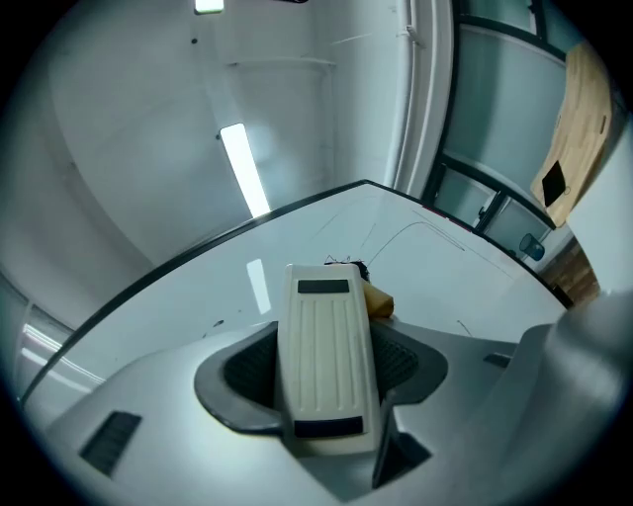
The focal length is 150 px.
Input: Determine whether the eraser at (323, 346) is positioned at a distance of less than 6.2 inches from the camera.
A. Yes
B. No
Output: A
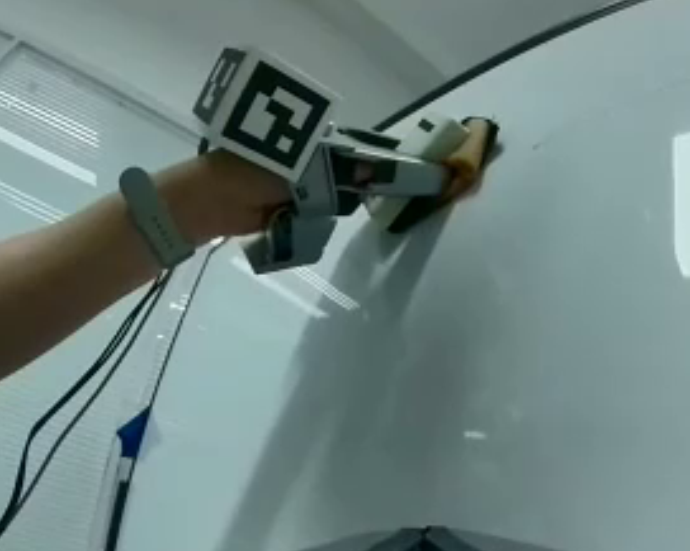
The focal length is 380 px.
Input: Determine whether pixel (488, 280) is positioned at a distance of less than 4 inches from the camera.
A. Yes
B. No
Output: B
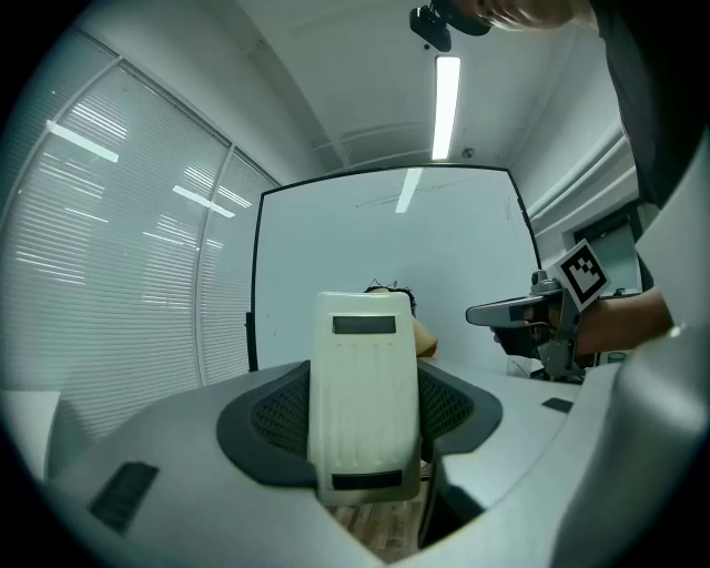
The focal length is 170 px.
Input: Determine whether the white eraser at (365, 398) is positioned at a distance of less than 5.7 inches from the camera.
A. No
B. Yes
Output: B
